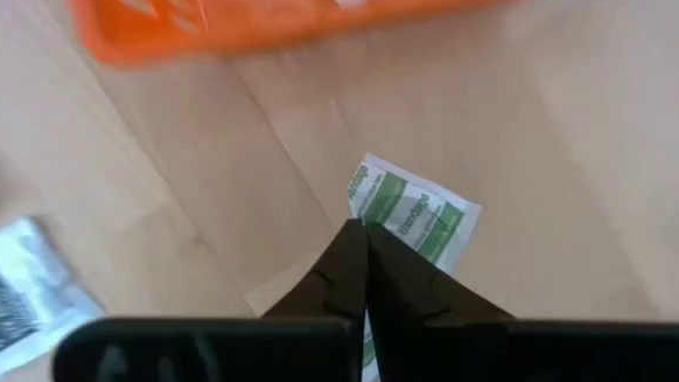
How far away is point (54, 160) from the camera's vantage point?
0.469 ft

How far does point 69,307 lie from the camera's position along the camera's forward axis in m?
0.147

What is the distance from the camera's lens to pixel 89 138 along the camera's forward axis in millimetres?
143

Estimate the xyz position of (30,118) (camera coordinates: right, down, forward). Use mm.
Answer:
(-120, -28, 141)

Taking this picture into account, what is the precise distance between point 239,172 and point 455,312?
0.346ft

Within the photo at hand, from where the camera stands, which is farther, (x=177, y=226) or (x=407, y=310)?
(x=177, y=226)

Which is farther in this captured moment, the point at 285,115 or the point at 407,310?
the point at 285,115

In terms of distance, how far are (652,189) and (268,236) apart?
5.91 inches

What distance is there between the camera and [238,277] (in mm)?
149

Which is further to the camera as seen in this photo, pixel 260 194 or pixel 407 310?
pixel 260 194

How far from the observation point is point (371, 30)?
14.0 centimetres

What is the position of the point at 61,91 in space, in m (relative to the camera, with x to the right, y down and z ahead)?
(-0.107, -0.038, 0.140)

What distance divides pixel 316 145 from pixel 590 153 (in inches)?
4.15

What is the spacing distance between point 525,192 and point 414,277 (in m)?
0.095

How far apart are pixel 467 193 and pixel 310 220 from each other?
61 millimetres

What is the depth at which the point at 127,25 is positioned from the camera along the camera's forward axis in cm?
9.1

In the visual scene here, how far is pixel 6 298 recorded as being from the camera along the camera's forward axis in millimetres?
146

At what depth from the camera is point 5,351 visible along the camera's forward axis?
0.147 m

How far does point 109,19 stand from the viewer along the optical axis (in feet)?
0.286

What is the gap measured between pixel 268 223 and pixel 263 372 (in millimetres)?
114

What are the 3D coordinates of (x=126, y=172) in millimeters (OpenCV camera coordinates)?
(-83, -7, 144)
